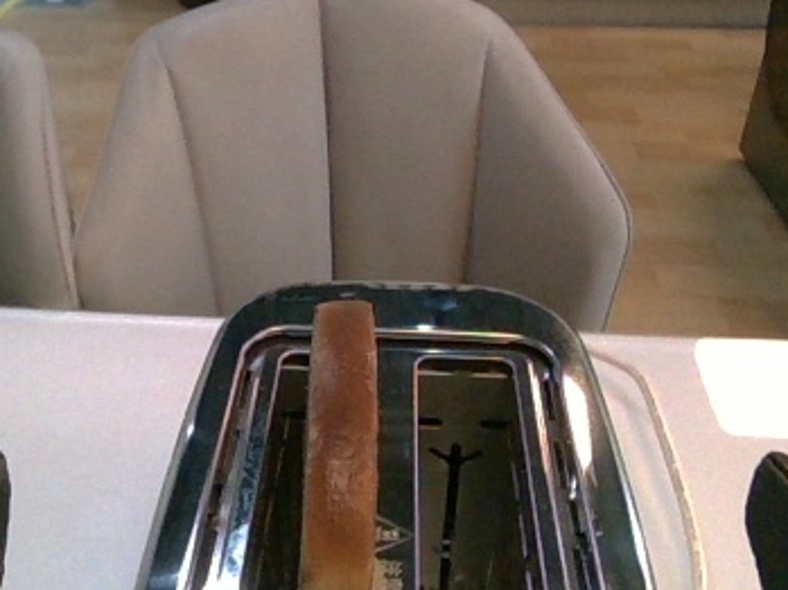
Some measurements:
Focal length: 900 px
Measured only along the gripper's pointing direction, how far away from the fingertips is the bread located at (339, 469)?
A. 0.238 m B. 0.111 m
B. 0.111 m

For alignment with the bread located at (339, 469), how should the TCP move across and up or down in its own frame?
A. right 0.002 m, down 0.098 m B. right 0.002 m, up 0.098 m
A. right 0.002 m, down 0.098 m

